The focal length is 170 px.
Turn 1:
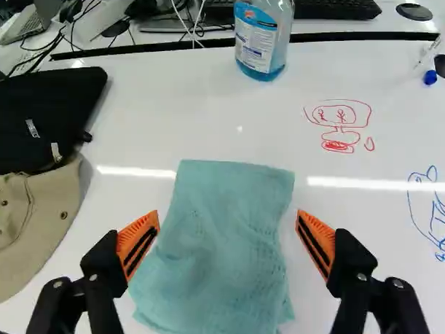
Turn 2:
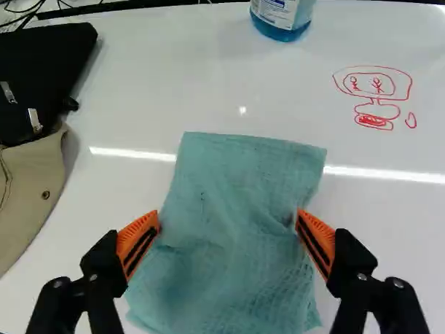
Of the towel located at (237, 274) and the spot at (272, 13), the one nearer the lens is the towel located at (237, 274).
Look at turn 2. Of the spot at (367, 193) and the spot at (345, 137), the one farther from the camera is the spot at (345, 137).
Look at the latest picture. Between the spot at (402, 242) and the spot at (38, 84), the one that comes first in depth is the spot at (402, 242).
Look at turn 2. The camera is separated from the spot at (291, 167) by 19.1cm.
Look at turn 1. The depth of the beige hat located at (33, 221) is 27.2cm.
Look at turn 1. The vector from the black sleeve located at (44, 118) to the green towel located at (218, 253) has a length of 40.0cm.
